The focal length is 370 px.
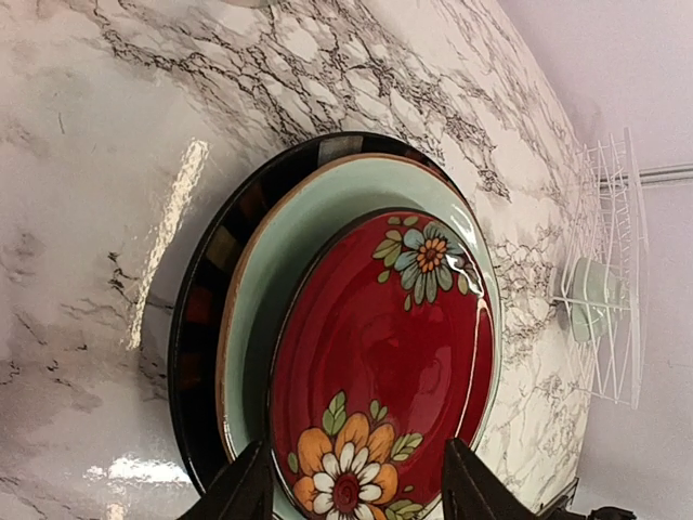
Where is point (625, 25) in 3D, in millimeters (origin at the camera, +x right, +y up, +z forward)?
(420, 373, 370)

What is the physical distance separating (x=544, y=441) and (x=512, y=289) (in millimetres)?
257

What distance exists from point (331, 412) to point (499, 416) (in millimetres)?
239

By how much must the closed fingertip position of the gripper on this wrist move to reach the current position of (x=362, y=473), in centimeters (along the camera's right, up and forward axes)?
(0.3, -4.4, 6.1)

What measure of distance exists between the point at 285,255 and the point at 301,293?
0.052 feet

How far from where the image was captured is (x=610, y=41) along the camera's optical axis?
411 mm

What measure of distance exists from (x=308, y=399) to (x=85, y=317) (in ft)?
0.295

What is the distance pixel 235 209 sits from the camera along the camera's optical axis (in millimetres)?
118

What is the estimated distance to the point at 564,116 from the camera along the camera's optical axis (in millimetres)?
562

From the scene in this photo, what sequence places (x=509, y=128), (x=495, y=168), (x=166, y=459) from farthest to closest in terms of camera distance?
(x=509, y=128)
(x=495, y=168)
(x=166, y=459)

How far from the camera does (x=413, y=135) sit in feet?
0.769

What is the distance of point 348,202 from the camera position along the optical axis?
0.492 feet

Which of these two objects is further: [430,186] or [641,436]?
[641,436]

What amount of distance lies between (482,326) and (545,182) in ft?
1.026

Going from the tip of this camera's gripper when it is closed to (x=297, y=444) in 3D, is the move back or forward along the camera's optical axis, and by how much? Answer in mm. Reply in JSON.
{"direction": "forward", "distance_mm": 34}

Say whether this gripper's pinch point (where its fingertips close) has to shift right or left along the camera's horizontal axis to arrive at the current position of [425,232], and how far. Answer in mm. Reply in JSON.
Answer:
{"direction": "right", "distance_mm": 34}

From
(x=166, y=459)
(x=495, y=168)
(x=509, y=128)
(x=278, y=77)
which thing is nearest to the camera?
(x=166, y=459)

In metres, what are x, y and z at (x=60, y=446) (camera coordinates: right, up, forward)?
(-0.107, -0.066, 0.092)

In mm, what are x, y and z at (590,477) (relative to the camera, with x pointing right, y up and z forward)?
(528, -468, 604)

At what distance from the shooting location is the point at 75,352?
102mm

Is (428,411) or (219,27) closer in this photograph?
(219,27)

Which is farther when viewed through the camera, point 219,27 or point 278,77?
point 278,77

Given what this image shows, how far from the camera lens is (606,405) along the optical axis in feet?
2.060

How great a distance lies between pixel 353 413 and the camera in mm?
152

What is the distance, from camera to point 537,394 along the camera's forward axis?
0.386 m

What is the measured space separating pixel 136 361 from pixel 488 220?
281 millimetres

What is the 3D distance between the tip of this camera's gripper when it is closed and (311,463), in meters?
0.050
